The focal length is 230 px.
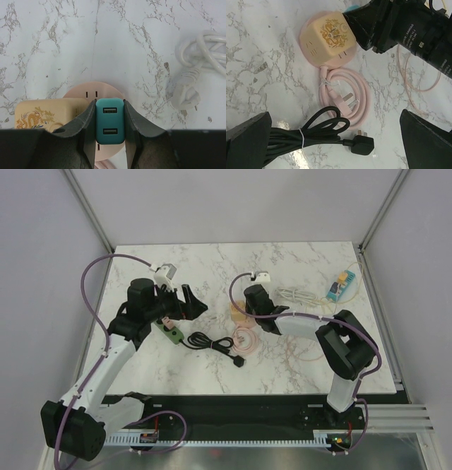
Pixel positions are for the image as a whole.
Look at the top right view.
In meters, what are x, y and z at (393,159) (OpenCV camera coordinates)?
(0.108, 0.148, 0.444)

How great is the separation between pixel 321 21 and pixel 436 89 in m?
0.36

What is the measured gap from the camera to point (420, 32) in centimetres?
27.3

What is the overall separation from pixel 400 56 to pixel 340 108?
205 millimetres

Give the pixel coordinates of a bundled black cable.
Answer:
[317, 134]

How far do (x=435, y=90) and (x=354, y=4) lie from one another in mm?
284

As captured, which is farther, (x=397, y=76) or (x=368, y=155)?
(x=397, y=76)

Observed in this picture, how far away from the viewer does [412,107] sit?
497mm

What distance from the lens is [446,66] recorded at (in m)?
0.27

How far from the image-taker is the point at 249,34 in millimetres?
348

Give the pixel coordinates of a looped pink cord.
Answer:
(346, 94)

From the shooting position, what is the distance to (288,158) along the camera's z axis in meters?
0.34

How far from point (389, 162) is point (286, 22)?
12.71 inches

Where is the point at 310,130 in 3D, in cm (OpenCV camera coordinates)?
(-4.2, 6.9, 33.2)

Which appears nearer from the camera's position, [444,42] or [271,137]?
[444,42]

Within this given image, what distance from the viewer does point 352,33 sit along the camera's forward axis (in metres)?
0.34

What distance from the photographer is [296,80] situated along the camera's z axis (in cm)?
37.3

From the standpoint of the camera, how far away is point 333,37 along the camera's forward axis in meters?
0.32

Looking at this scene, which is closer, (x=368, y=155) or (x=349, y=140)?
(x=349, y=140)
